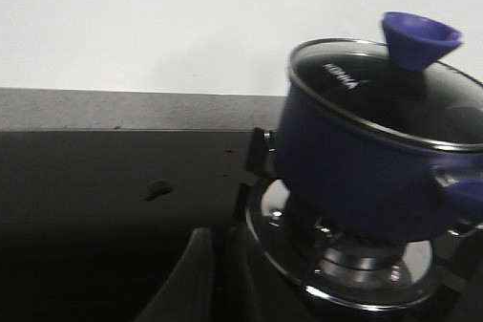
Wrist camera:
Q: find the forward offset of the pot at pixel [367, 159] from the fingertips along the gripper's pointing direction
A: 17.6 cm.
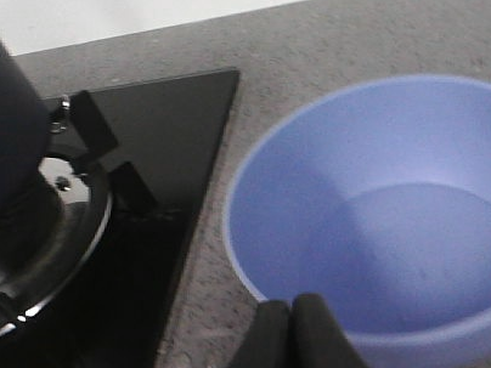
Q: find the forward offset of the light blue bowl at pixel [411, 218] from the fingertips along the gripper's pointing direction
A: 18.6 cm.
